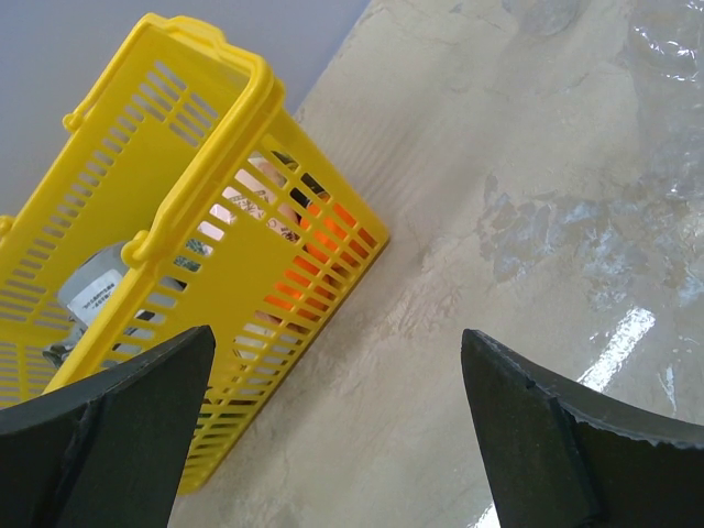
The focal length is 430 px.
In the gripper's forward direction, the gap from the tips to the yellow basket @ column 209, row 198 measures fifteen centimetres.
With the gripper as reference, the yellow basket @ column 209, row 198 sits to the left.
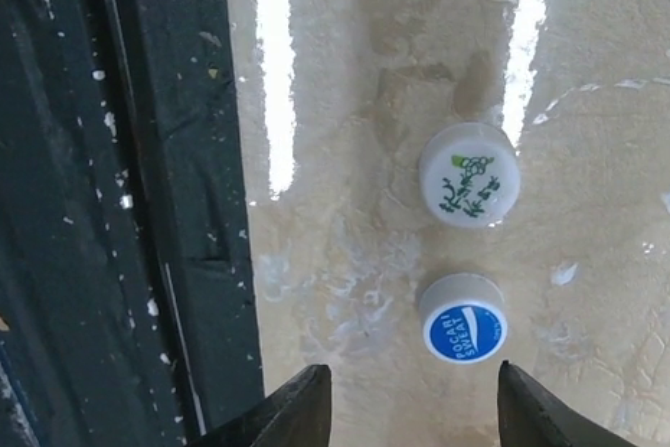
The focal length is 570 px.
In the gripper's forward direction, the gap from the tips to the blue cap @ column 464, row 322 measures four centimetres.
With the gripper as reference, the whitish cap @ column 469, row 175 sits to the right.
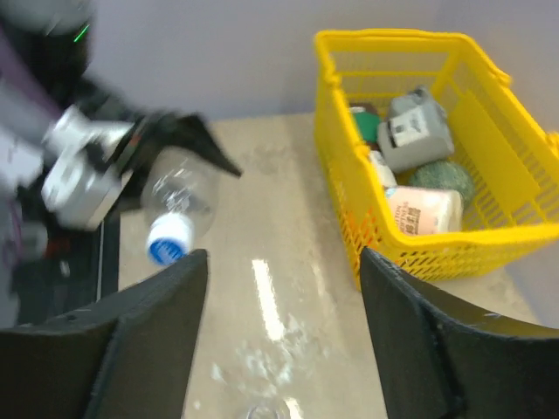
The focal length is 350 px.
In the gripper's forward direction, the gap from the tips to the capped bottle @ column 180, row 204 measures nine centimetres.
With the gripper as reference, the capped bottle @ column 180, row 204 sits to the left.
